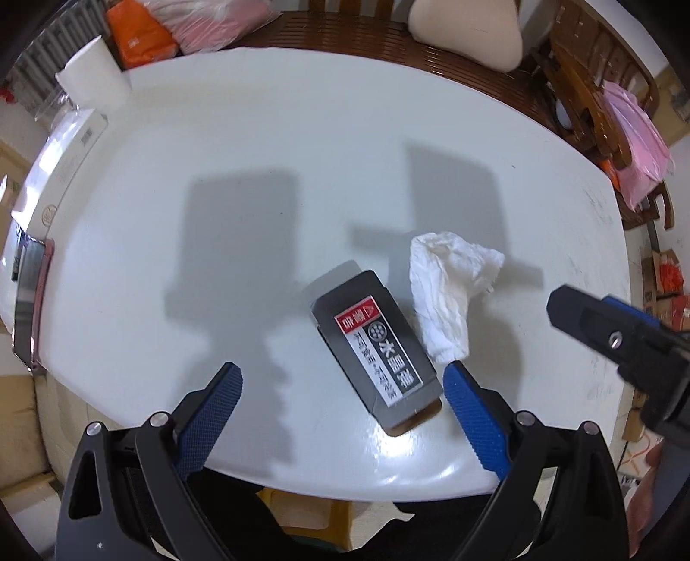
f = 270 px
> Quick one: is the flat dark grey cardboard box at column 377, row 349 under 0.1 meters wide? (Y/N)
Y.
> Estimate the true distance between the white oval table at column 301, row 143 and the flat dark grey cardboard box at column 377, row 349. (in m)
A string stretched from the white oval table at column 301, row 143 to the flat dark grey cardboard box at column 377, row 349 would measure 0.186 meters.
